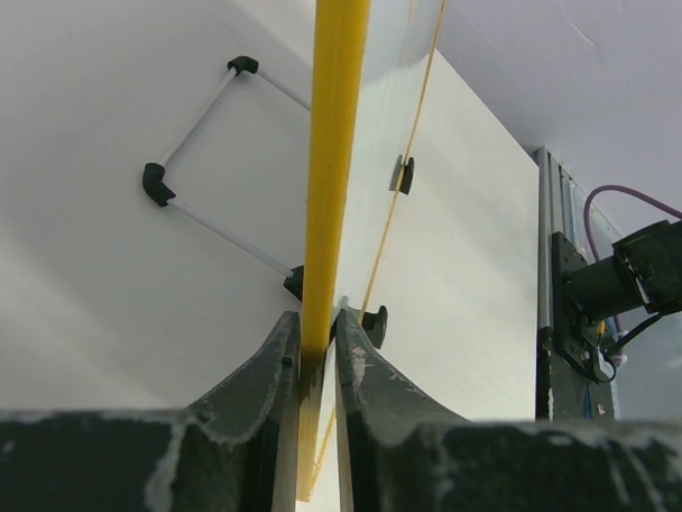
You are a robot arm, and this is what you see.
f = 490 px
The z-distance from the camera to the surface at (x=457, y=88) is 64.7 cm.
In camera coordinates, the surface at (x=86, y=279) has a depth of 22.1 cm.
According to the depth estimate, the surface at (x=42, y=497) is 3.0 cm from the camera.
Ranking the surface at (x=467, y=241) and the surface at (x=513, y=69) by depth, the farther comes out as the surface at (x=513, y=69).
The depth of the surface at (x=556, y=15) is 66.4 cm.
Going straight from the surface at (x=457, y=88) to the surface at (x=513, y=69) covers 13.8 cm.
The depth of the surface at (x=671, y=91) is 69.0 cm.
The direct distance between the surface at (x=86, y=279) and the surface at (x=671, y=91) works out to 78.5 cm.
